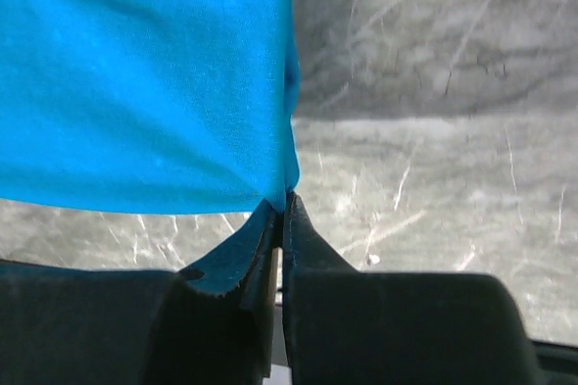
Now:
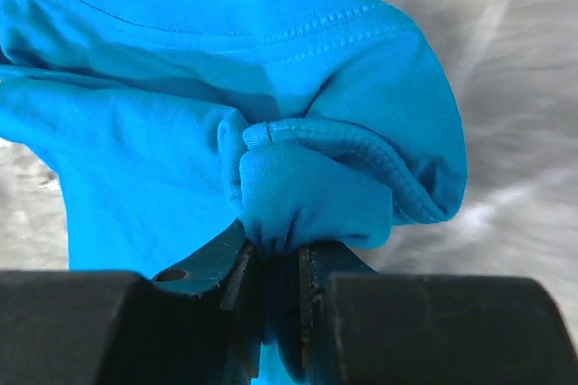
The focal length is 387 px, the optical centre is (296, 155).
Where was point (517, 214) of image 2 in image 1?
out of view
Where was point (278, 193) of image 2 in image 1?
moved
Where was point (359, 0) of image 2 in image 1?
out of view
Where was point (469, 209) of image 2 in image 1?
out of view
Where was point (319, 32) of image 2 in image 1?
out of view
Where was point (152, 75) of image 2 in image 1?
out of view
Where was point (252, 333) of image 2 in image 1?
on the gripper
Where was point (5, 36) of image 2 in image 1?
out of view
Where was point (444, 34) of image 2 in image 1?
out of view
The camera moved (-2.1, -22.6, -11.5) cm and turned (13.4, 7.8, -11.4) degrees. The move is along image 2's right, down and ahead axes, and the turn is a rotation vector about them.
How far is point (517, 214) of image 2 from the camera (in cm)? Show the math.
Match in image 1: out of view, so can't triangulate
Depth by eye ≈ 15.9 cm
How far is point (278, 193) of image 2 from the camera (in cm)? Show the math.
Match in image 1: it moved, so can't triangulate
Depth by eye ≈ 9.6 cm
